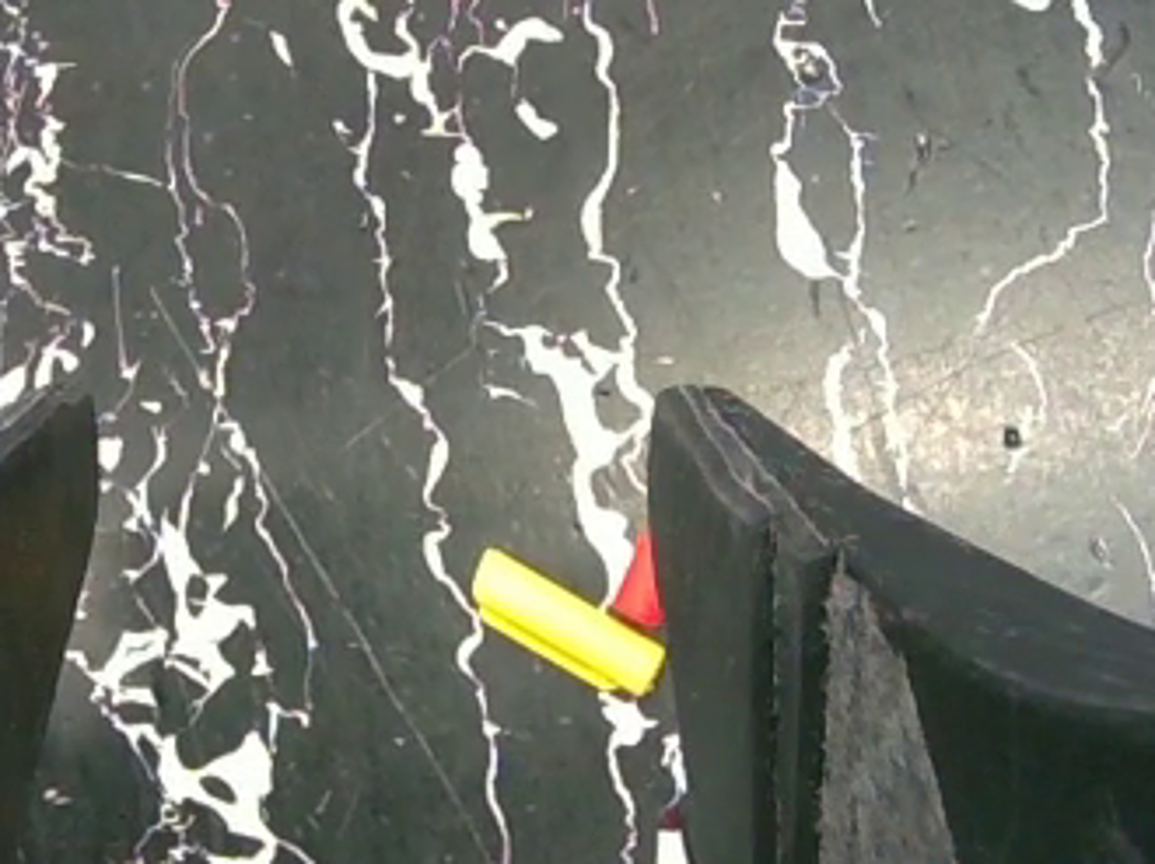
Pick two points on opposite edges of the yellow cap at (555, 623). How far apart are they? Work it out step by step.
Physical size ≈ 4.1 cm
Opposite edges: (478, 578), (653, 681)
Size in the image = √((653 - 478)² + (681 - 578)²) = 203 px
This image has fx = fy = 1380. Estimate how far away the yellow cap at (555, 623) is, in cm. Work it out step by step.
Depth = focal length · physical size / size in the image = 1380 · 4.1 / 203 = 27.9 cm
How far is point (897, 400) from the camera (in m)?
0.279
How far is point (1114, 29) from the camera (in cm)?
28.2
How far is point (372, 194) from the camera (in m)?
0.325
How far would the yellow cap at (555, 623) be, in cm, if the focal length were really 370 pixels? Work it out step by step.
Depth = focal length · physical size / size in the image = 370 · 4.1 / 203 = 7.5 cm
